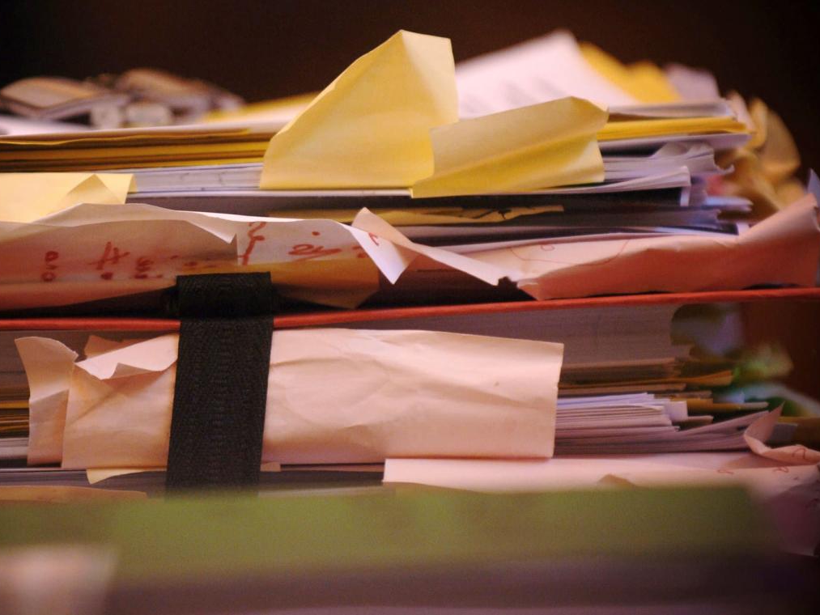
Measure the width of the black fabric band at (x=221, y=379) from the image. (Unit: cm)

3 cm.

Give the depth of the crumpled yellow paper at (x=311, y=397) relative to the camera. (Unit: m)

0.29 m.

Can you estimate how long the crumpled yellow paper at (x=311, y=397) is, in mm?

153 mm.

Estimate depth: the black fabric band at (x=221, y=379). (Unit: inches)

11 in.

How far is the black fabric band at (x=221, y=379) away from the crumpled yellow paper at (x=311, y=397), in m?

0.03 m.

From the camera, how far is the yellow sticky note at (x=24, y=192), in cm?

31 cm.

